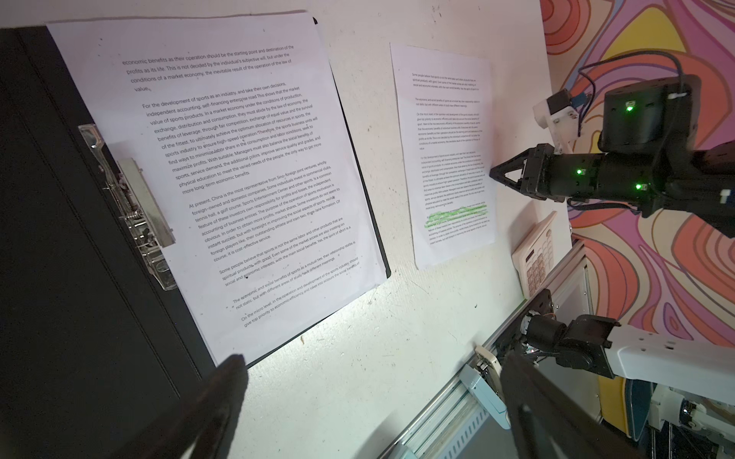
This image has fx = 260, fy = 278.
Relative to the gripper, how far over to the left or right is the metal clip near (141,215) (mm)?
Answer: Just about 189 mm to the left.
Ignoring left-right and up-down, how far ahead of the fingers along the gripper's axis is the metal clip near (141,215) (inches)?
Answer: 5.4 in from the fingertips.
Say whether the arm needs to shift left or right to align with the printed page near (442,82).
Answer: It's right for the printed page near (442,82).
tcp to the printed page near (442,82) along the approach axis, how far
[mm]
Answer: 379 mm.
